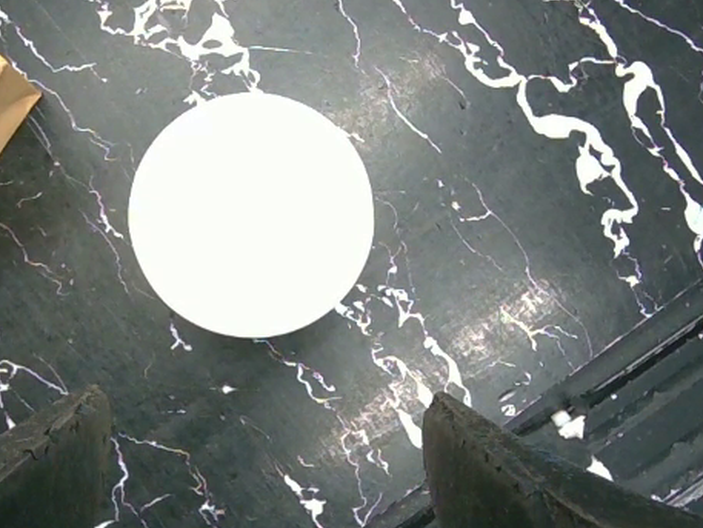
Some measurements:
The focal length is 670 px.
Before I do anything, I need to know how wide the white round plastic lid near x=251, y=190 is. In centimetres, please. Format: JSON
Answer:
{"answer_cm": 8.7}
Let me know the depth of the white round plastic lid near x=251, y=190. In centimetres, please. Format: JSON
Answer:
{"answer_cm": 24.0}
